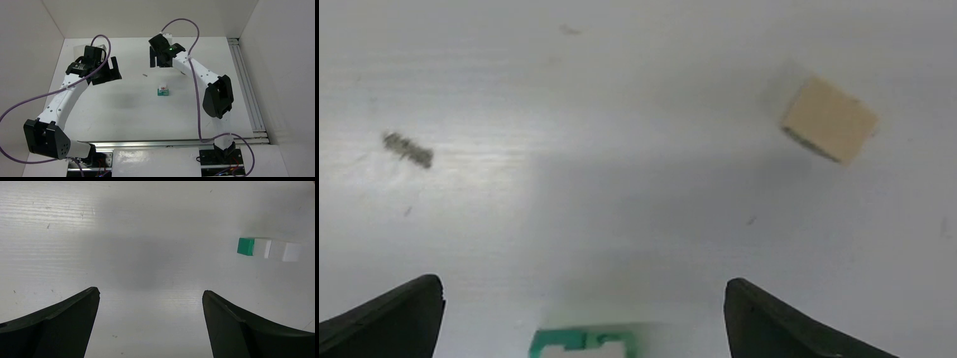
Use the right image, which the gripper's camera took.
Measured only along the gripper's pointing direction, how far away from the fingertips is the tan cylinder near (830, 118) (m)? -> 0.132 meters
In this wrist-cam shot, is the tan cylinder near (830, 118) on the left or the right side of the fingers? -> right
